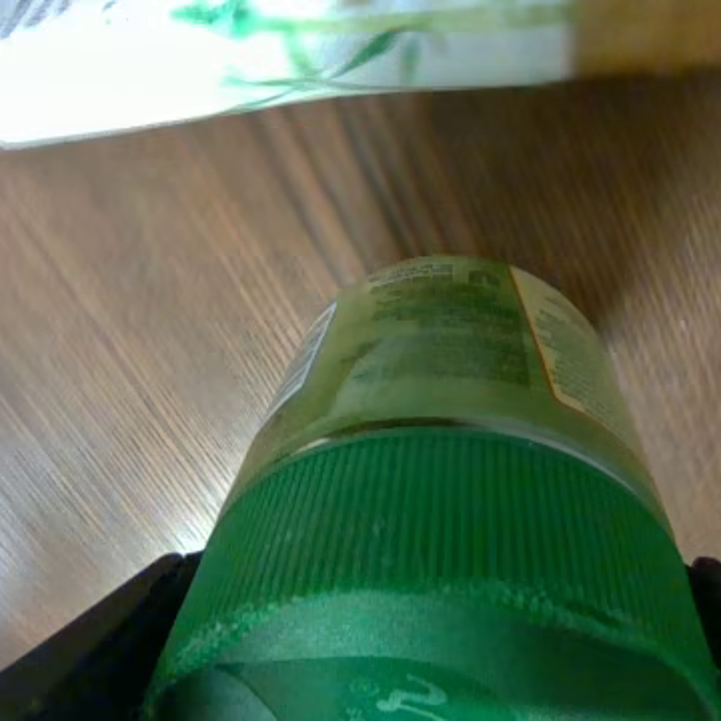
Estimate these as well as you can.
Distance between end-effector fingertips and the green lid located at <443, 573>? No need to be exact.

4 centimeters

